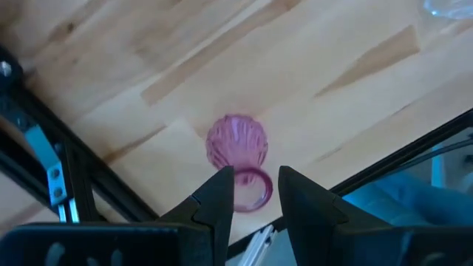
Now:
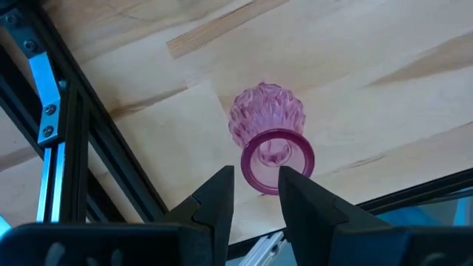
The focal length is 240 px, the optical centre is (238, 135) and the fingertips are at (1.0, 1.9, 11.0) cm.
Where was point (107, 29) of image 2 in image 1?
[86, 92]
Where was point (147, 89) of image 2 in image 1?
[132, 134]
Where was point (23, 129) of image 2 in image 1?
[34, 194]
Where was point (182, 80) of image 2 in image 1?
[160, 121]
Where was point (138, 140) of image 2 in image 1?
[133, 176]
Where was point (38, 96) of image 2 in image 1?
[39, 162]
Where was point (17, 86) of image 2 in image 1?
[17, 156]
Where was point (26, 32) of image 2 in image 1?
[17, 112]
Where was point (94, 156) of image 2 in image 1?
[97, 197]
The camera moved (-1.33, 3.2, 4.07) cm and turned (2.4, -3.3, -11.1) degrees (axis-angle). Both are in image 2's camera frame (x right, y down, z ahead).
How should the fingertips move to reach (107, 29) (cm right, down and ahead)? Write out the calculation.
Match in image 1: (86, 92)
Lens distortion: small
With the camera's turn undone = (86, 92) rotated by (-2.4, 3.3, 11.1) degrees = (115, 78)
Shift in y = 78 - 29 = 49 px
Pixels from centre = 78 - 135 = -57 px
Depth = (focal length · move down - pixels from centre · move ahead) / shift = (240 · 3.2 - (-57) · 4.07) / 49 = (768 - (-231.99)) / 49 = 999.99 / 49 = 20.4 cm
Right of the camera = (x - centre x) · depth / focal length = (107 - 238) · 20.4 / 240 = -11.1 cm
Down from the camera = (y - centre y) · depth / focal length = (29 - 135) · 20.4 / 240 = -9.0 cm
From the fingertips = (right, down, depth) - fingertips = (-11.1, -9.0, 20.4) - (1.0, 1.9, 11.0) = (-12.1, -10.9, 9.4) cm
If I closed now, would that point be between the fingertips? no
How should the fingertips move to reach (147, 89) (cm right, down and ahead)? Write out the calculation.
Match in image 1: (132, 134)
Lens distortion: small
With the camera's turn undone = (132, 134) rotated by (-2.4, 3.3, 11.1) degrees = (149, 125)
Shift in y = 125 - 89 = 36 px
Pixels from centre = 125 - 135 = -10 px
Depth = (focal length · move down - pixels from centre · move ahead) / shift = (240 · 3.2 - (-10) · 4.07) / 36 = (768 - (-40.7)) / 36 = 808.7 / 36 = 22.5 cm
Right of the camera = (x - centre x) · depth / focal length = (147 - 238) · 22.5 / 240 = -8.5 cm
Down from the camera = (y - centre y) · depth / focal length = (89 - 135) · 22.5 / 240 = -4.3 cm
From the fingertips = (right, down, depth) - fingertips = (-8.5, -4.3, 22.5) - (1.0, 1.9, 11.0) = (-9.5, -6.2, 11.5) cm
If I closed now, would that point be between the fingertips? no
